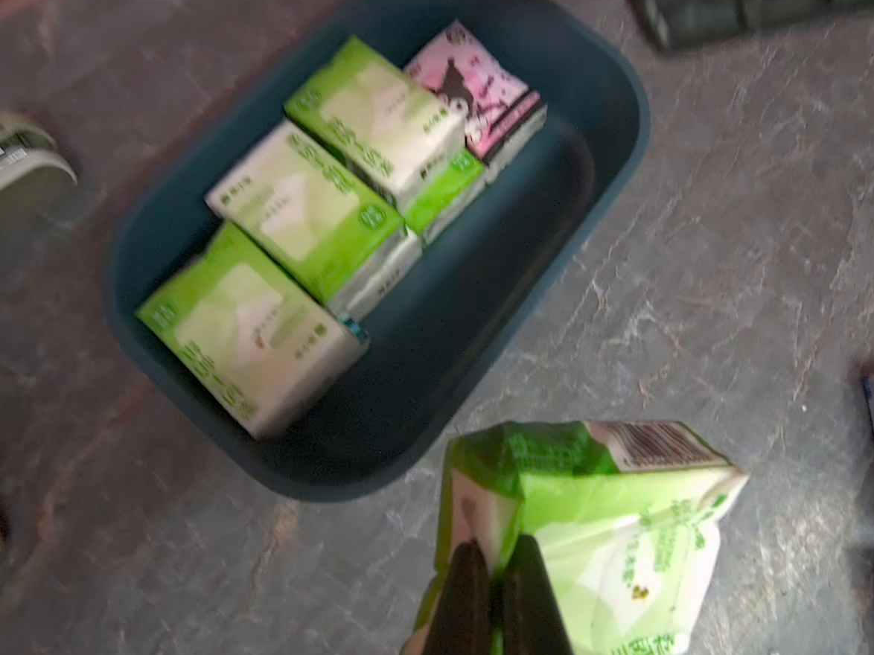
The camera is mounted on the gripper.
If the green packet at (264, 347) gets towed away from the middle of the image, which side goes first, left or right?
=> left
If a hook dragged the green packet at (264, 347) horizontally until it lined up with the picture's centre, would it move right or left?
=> right
